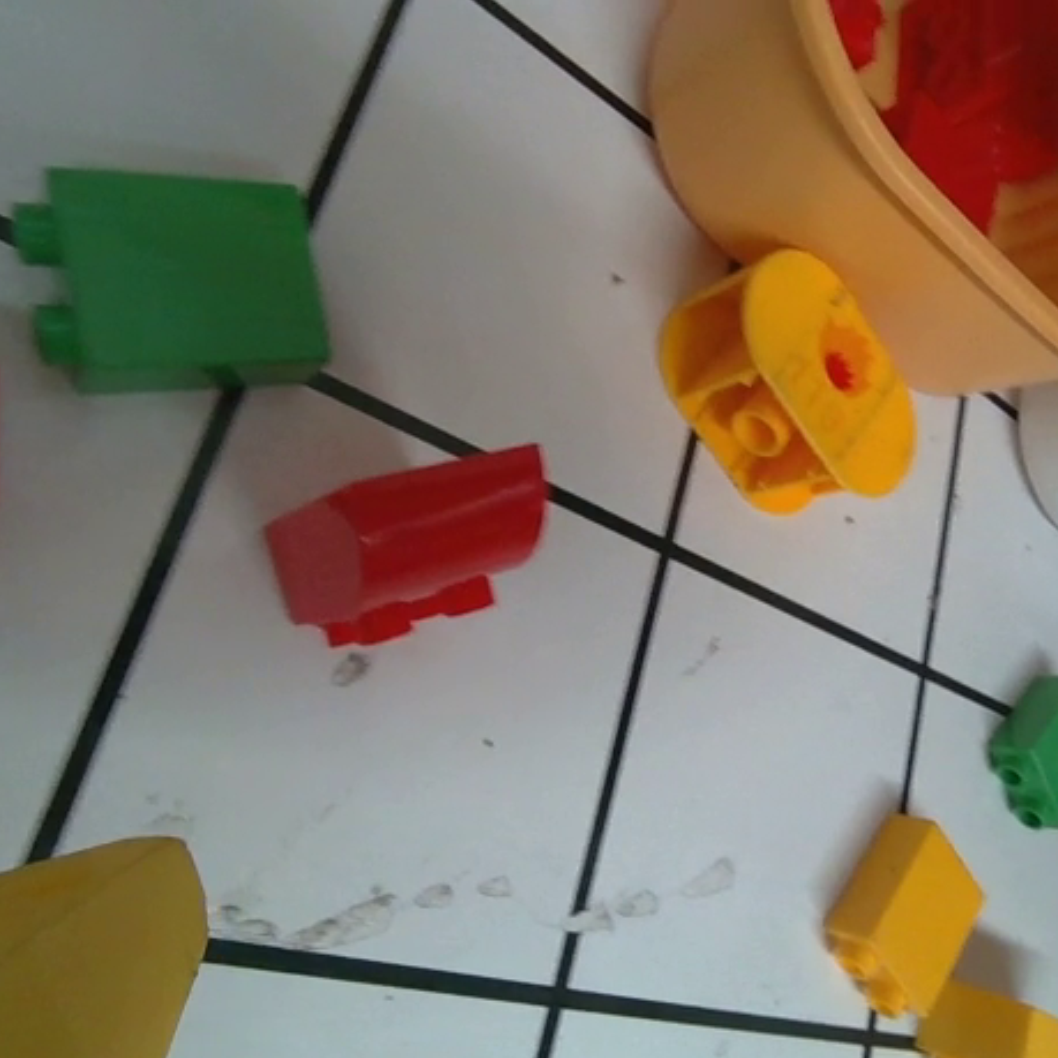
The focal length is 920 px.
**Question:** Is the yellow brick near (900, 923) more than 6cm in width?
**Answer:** no

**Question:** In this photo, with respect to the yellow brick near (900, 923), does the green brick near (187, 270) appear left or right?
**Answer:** left

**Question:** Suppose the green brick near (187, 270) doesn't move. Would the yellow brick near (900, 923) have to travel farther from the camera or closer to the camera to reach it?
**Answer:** closer

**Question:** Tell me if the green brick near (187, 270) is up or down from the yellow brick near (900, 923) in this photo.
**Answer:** up

